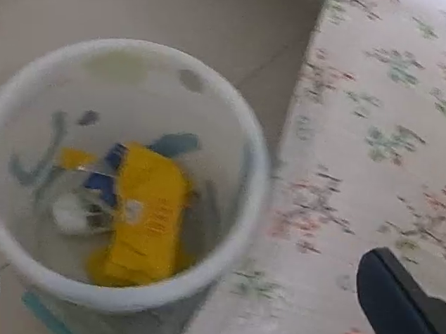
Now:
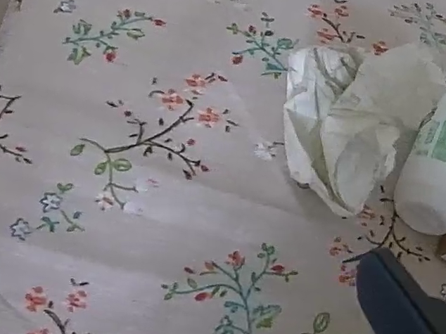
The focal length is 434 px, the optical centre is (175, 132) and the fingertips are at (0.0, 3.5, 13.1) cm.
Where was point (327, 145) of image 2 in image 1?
out of view
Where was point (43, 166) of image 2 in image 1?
[361, 237]
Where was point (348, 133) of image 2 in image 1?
out of view
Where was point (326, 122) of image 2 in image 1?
out of view
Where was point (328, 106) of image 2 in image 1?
out of view
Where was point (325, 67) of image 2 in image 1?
out of view
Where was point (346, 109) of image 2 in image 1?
out of view
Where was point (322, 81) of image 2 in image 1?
out of view
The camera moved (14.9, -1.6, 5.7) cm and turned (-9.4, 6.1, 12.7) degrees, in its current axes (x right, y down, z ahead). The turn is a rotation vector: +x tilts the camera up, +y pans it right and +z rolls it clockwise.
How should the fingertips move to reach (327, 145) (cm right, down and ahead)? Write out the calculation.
Same point in image 1: out of view, so can't triangulate
Depth by eye ≈ 17.1 cm
Right of the camera ≈ 6.3 cm
Down from the camera ≈ 0.5 cm
From the fingertips = (right, down, depth) − fingertips = (6.3, 0.5, 17.1) − (0.0, 3.5, 13.1) = (6.3, -3.0, 4.0) cm
Is that point where the fingertips would close? no
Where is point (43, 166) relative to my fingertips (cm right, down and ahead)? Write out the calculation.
Same point in image 1: (361, 237)
Lens distortion: too large to triangulate
Depth by eye ≈ 19.1 cm
Right of the camera ≈ -6.0 cm
Down from the camera ≈ 1.5 cm
From the fingertips = (right, down, depth) − fingertips = (-6.0, 1.5, 19.1) − (0.0, 3.5, 13.1) = (-6.0, -2.0, 6.0) cm
Is that point where the fingertips would close? no
